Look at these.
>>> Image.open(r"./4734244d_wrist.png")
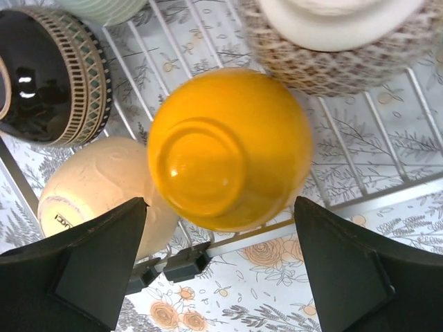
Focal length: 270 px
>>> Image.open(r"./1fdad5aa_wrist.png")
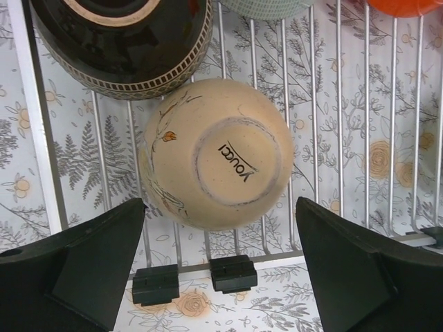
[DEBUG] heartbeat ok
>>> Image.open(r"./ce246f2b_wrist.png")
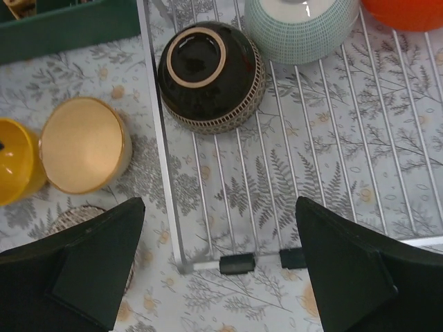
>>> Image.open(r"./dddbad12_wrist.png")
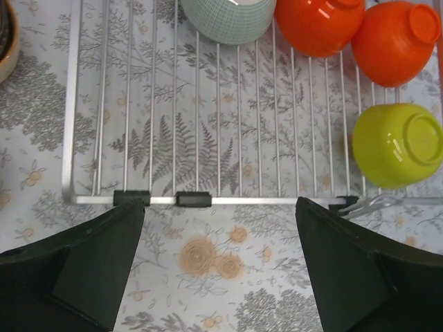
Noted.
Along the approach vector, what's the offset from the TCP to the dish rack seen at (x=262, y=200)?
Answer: 7.0cm
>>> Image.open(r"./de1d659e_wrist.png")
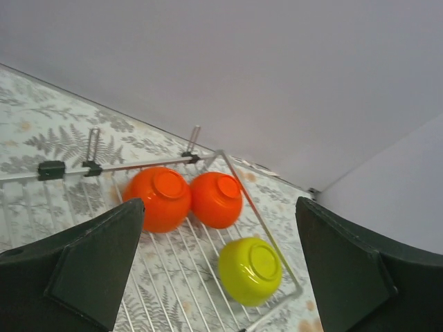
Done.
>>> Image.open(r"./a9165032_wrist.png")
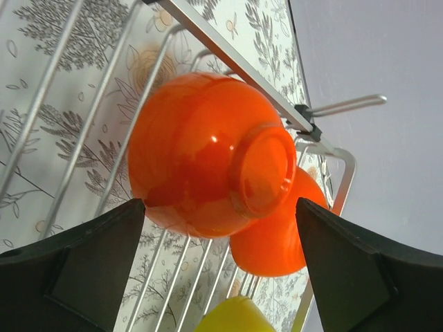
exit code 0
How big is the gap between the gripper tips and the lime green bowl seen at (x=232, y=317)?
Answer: 13.2cm
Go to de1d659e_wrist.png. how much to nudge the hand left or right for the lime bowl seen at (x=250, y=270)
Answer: right: 4.5cm
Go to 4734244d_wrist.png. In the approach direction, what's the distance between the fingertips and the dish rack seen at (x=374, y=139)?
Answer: 6.6cm
